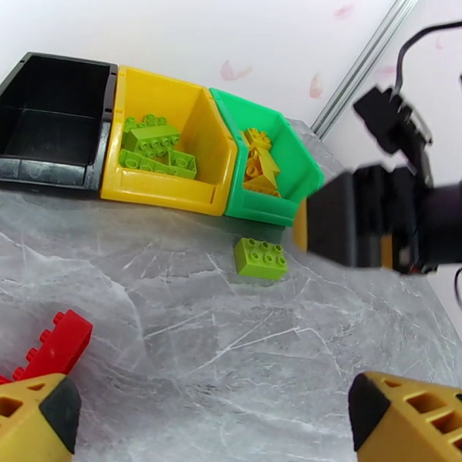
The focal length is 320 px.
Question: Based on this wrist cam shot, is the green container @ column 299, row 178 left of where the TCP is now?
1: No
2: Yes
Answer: 1

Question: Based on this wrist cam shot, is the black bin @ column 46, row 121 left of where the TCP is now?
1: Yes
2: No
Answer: 1

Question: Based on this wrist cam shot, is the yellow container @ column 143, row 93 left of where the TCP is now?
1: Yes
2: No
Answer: 1

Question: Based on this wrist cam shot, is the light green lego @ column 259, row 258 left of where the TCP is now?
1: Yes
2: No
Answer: 2

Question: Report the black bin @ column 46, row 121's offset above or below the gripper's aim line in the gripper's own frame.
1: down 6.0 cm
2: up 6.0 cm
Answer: 2

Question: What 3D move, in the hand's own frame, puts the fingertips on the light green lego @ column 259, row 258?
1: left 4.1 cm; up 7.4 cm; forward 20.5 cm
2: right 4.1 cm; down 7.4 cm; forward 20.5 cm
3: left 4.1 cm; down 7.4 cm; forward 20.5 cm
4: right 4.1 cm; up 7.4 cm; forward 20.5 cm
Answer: 2

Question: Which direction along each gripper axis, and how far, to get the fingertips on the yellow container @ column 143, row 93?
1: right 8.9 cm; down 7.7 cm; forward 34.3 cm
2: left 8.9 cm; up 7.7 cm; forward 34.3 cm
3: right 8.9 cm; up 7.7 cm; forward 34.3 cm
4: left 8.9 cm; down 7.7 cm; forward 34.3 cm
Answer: 2

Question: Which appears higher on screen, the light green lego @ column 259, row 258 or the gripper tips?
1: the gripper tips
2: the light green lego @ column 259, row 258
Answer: 2

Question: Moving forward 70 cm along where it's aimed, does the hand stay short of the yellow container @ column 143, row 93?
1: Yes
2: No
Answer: 2

